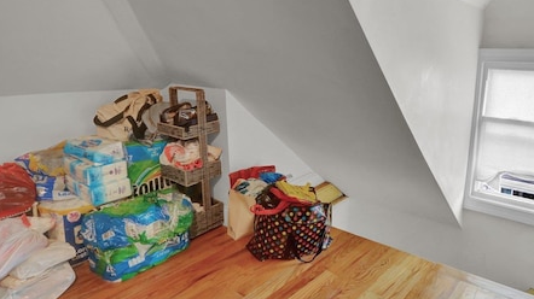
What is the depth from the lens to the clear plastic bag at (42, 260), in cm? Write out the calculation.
Opposite edges: (8, 275), (72, 246)
True size across the view ≈ 34.2 cm
Size in pixels = √((72 - 8)² + (275 - 246)²) = 70 px
Focal length ≈ 370 px
Distance = focal length · true size / size in pixels = 370 · 34.2 / 70 = 180.8 cm
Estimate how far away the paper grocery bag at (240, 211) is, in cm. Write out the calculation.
Opposite edges: (238, 191), (236, 240)
True size across the view ≈ 32.5 cm
Size in pixels = √((238 - 236)² + (240 - 191)²) = 49 px
Distance = focal length · true size / size in pixels = 370 · 32.5 / 49 = 245.4 cm
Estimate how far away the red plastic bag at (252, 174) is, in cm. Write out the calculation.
Opposite edges: (229, 183), (274, 165)
True size across the view ≈ 35.0 cm
Size in pixels = √((274 - 229)² + (183 - 165)²) = 48 px
Distance = focal length · true size / size in pixels = 370 · 35.0 / 48 = 269.8 cm
